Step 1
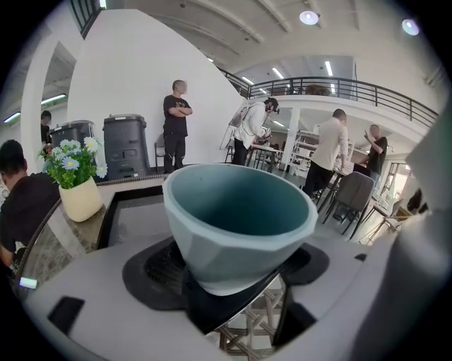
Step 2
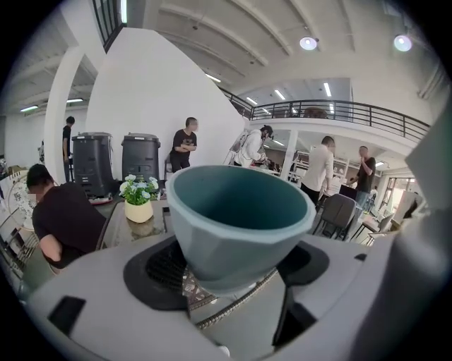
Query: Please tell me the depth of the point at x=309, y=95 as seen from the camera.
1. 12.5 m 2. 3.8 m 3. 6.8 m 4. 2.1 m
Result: 2. 3.8 m
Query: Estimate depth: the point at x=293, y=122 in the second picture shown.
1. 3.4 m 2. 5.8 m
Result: 1. 3.4 m
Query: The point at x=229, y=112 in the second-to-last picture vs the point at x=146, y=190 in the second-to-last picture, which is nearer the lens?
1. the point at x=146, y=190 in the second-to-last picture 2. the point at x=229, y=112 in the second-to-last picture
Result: 1. the point at x=146, y=190 in the second-to-last picture
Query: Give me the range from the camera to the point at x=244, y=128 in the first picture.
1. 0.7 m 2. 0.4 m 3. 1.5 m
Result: 3. 1.5 m
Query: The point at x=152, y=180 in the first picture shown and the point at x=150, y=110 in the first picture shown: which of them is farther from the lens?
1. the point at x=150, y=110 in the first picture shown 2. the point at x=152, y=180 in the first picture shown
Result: 1. the point at x=150, y=110 in the first picture shown
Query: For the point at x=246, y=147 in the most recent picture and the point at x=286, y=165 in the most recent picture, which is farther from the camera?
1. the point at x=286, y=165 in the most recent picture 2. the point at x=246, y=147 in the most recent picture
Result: 1. the point at x=286, y=165 in the most recent picture
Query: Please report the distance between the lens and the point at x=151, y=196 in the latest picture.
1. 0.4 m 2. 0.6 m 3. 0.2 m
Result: 1. 0.4 m
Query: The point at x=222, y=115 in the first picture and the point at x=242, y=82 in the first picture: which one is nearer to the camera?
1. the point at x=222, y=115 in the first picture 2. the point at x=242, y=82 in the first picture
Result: 1. the point at x=222, y=115 in the first picture
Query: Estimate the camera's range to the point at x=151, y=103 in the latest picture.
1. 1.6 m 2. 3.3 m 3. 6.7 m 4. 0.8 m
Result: 1. 1.6 m
